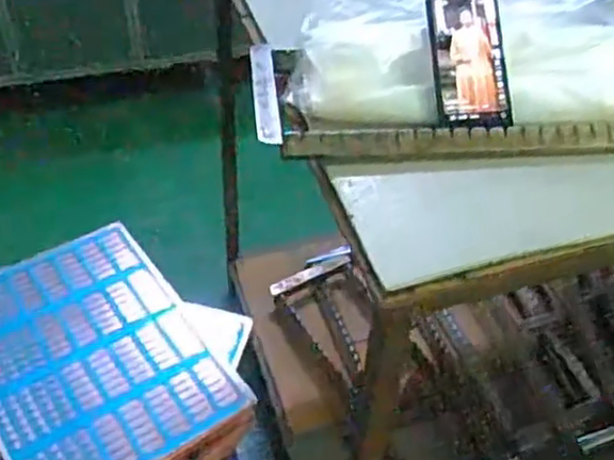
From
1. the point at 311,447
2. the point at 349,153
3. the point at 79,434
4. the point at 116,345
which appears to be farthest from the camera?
the point at 311,447

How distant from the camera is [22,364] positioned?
0.868 m

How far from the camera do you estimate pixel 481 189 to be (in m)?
0.770

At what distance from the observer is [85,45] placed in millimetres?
1890

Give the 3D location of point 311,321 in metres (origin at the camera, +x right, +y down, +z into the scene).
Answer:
(0.011, 0.173, 1.418)

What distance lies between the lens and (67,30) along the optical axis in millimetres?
1857

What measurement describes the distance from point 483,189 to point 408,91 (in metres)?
0.132

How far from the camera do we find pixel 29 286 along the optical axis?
0.944 meters

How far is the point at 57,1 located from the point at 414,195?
1404mm

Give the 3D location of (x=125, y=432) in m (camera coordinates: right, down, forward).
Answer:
(-0.192, 0.215, 0.810)

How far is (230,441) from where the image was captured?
83.8 cm

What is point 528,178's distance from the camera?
2.538ft

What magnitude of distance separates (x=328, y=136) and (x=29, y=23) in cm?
135.3

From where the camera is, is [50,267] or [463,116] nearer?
[463,116]

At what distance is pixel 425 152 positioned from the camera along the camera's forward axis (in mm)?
744

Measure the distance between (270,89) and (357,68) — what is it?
95 millimetres

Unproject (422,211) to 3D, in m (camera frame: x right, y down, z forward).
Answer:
(0.121, -0.020, 0.763)

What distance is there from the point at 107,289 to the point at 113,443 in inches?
8.37

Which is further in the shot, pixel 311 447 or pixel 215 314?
pixel 311 447

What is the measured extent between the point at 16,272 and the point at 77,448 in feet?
0.903

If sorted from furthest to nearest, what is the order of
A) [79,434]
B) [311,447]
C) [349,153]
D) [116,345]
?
1. [311,447]
2. [116,345]
3. [79,434]
4. [349,153]

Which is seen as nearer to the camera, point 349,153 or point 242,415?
point 349,153

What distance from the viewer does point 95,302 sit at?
36.75 inches
